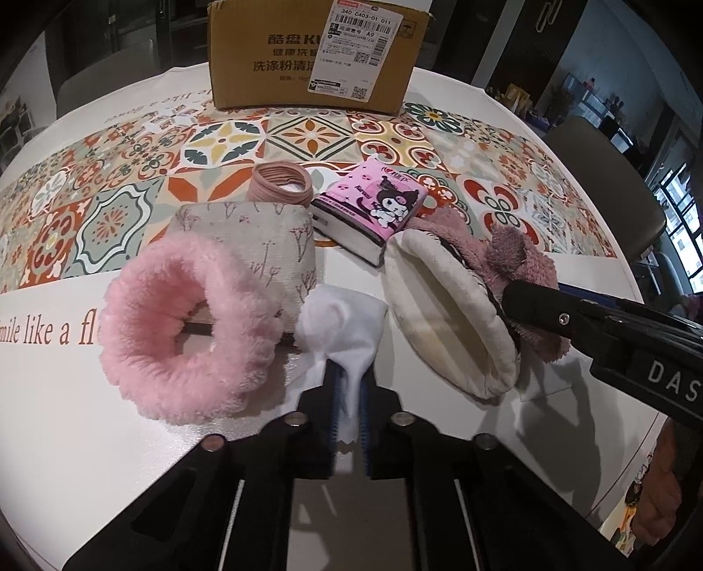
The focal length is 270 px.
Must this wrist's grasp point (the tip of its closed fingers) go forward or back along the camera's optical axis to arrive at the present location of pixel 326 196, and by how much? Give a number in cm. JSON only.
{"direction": "forward", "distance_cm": 2.3}

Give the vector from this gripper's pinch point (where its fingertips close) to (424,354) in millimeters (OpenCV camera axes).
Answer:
(42, -4, 12)

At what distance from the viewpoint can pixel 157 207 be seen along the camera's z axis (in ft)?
0.54

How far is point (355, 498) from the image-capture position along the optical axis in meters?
0.11

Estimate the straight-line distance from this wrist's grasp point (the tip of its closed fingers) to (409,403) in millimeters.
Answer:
39

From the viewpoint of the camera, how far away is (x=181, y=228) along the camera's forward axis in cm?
13.1

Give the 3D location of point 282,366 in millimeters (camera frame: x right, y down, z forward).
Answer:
(-33, 34, 131)

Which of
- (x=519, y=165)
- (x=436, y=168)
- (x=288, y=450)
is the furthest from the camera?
(x=519, y=165)

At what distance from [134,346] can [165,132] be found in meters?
0.28

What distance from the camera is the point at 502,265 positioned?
0.12 metres

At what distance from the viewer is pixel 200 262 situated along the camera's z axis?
0.09 m

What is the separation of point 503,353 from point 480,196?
18.4cm

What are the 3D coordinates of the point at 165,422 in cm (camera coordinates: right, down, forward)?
(-9.5, 6.4, 10.6)

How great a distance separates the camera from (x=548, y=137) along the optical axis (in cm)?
42.8

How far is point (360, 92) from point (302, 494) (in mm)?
363

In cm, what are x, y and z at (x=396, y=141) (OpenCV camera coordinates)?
(5.1, -16.6, 24.8)

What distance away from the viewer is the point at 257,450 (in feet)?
0.20

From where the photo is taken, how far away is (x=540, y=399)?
14.5 cm

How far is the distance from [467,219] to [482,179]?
0.09 meters

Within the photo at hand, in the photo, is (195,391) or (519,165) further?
(519,165)

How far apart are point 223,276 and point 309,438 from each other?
0.06m

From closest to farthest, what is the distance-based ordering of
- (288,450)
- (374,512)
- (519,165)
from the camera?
(288,450) < (374,512) < (519,165)

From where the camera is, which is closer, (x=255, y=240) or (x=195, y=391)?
(x=195, y=391)

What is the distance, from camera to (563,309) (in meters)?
0.08

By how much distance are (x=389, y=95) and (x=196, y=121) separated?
229mm

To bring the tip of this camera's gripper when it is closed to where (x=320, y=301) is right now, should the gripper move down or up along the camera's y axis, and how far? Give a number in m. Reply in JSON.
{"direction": "up", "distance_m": 0.034}

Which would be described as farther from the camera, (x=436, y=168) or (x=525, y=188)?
(x=525, y=188)
